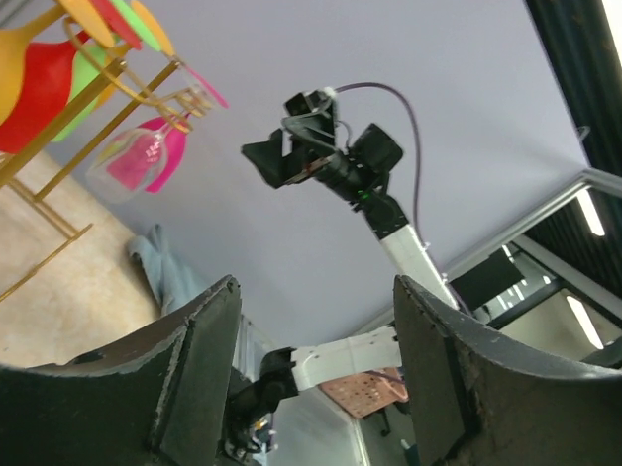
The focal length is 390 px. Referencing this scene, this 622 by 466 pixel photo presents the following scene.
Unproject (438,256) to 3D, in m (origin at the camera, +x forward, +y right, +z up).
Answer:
(1.008, 0.333, -0.062)

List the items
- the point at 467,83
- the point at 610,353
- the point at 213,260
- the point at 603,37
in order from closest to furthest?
the point at 467,83, the point at 213,260, the point at 603,37, the point at 610,353

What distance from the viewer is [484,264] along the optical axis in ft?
3.70

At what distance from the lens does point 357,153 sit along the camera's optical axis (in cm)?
58.5

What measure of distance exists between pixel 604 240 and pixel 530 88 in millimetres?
3605

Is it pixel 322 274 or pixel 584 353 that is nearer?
pixel 322 274

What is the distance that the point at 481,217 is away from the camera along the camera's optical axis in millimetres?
973

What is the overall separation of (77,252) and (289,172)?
38.6 centimetres

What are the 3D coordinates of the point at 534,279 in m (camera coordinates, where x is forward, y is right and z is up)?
(4.476, 2.621, -0.546)

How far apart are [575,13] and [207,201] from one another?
8.526 ft

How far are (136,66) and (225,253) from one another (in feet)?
1.43

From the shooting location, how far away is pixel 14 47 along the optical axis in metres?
0.31

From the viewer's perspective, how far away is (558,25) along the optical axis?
244.8 cm

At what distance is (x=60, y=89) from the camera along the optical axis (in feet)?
1.24

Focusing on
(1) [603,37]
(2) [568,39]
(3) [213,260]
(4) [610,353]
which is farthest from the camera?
(4) [610,353]

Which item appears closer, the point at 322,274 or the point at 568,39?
the point at 322,274

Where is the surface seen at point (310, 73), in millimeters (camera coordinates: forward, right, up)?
(779, -1, 322)

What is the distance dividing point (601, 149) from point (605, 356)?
2.23m

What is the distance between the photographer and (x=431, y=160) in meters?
0.89

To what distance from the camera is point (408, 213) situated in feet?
3.09

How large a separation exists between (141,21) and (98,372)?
51.5 cm

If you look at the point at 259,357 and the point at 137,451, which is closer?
the point at 137,451

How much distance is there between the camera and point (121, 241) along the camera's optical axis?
76.5 centimetres
